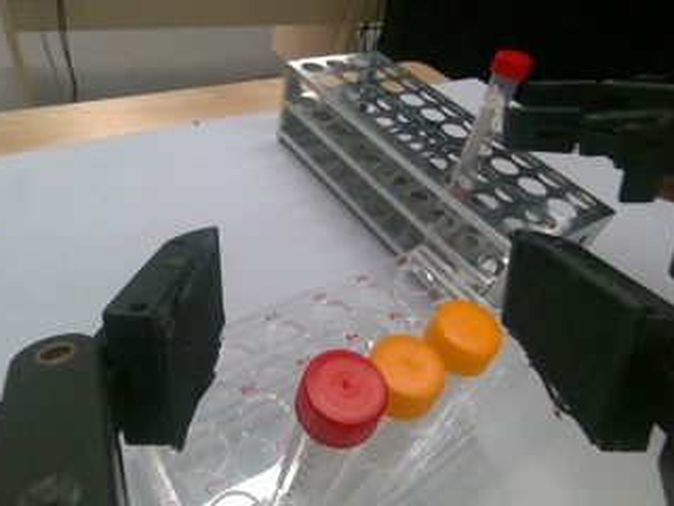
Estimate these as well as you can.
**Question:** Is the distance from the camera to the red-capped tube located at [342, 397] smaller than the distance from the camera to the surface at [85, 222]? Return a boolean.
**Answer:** true

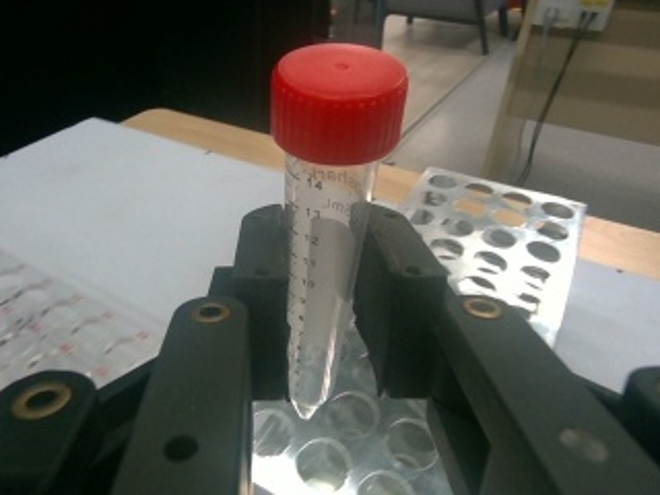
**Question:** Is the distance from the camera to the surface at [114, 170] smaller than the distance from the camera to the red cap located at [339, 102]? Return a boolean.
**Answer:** false

